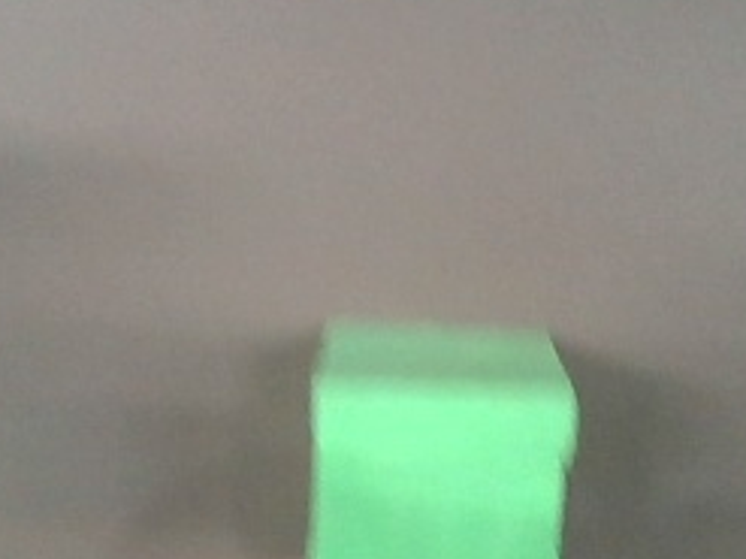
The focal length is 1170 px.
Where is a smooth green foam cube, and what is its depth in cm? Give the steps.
Pixel: (439, 424)
Edges: (315, 477), (563, 485)
Size in the image = √((563 - 315)² + (485 - 477)²) = 248 px
Actual size ≈ 5.6 cm
Depth = focal length × actual size / size in the image = 1170 × 5.6 / 248 = 26.4 cm
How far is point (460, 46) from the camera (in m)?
0.299
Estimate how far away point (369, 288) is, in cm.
32.0
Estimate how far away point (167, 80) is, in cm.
31.0
